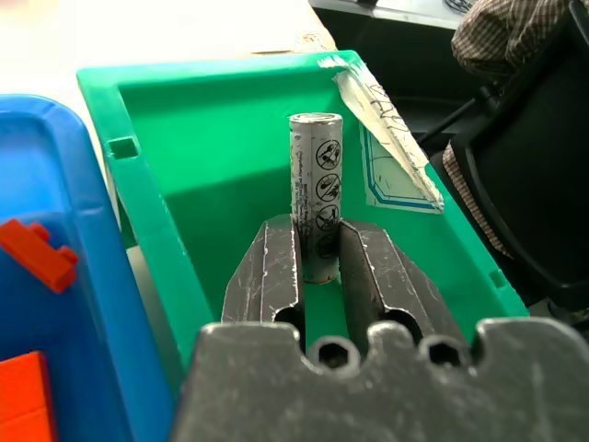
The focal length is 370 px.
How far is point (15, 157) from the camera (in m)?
0.140
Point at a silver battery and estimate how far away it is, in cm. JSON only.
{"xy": [316, 133], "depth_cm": 9.4}
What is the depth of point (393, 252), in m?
0.079
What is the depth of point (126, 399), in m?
0.101
